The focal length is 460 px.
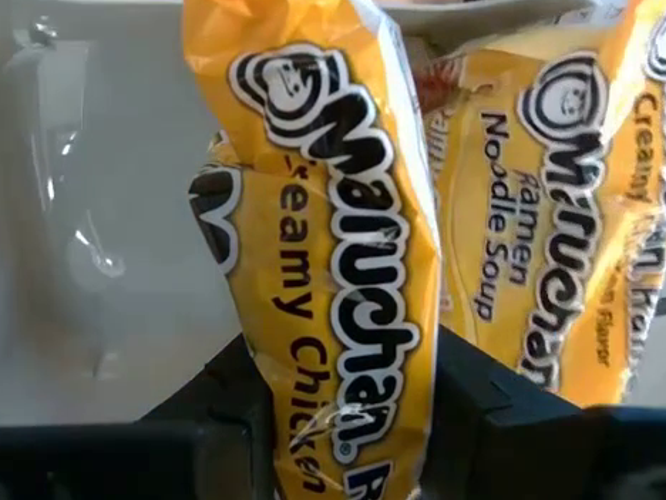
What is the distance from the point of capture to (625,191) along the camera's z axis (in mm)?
118

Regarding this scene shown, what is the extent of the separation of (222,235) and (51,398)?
7.03 inches

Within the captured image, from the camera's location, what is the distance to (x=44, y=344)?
0.184m

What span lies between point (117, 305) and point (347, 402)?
0.149 meters

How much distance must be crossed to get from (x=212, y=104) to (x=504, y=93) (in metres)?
0.096

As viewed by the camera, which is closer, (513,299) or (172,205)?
(513,299)

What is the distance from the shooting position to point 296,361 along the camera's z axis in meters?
0.068

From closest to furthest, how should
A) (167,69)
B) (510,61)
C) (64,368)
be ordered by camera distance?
(510,61), (167,69), (64,368)

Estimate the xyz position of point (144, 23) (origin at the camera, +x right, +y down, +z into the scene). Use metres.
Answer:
(-0.068, -0.082, 0.161)

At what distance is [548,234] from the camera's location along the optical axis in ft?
0.426

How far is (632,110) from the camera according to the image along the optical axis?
0.112 m

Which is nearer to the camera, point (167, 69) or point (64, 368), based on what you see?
point (167, 69)

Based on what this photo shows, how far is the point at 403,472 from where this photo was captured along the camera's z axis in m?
0.077

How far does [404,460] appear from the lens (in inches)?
2.99

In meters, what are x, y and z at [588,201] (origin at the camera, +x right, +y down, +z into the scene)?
(0.063, -0.012, 0.120)

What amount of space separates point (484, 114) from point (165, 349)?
15.7 cm

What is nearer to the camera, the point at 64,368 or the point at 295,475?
the point at 295,475

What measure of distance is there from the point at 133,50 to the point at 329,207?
14.0 centimetres

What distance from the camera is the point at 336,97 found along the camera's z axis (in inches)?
2.36

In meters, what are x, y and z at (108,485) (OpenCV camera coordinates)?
(-0.018, 0.019, 0.035)

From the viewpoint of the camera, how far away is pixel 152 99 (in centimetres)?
16.9

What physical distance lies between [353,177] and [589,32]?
0.084 metres

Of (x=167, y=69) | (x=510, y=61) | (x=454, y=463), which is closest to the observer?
(x=454, y=463)
